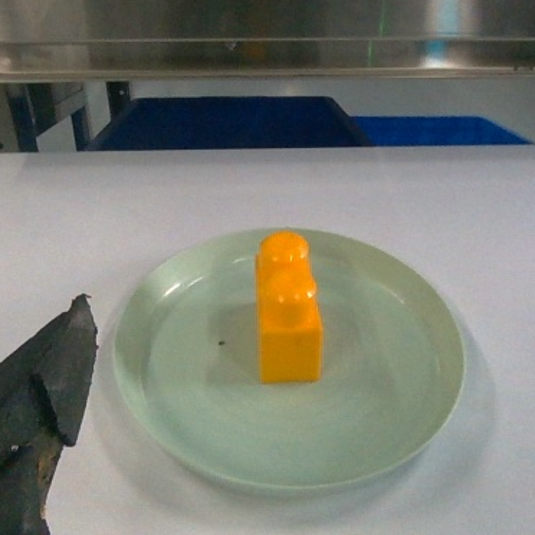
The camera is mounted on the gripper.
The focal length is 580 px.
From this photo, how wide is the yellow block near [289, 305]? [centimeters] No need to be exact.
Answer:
3 cm
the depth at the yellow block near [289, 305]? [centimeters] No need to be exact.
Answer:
27 cm
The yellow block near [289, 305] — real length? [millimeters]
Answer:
77 mm
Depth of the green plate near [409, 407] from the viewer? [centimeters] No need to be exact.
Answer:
28 cm
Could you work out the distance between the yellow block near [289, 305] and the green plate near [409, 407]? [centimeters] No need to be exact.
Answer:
8 cm
